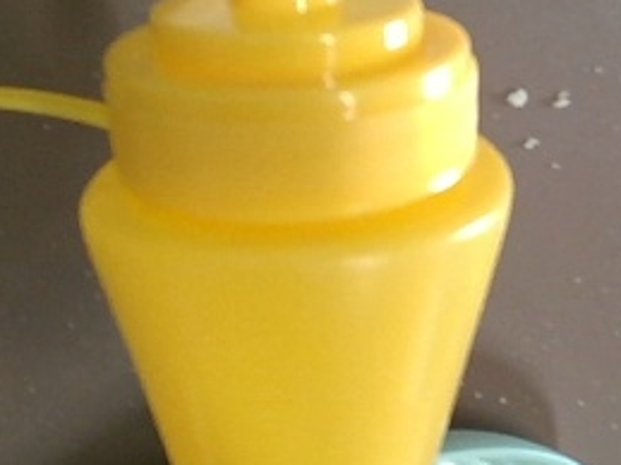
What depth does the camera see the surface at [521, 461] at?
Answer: 26.9 centimeters.
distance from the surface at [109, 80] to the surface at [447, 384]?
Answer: 4.5 centimeters.
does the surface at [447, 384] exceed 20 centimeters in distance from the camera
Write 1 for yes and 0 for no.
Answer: 0
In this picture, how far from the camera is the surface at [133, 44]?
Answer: 9.4 centimeters.
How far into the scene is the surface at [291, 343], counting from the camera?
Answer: 8.5 centimeters.
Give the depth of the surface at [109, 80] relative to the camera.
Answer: 9.1 centimeters.
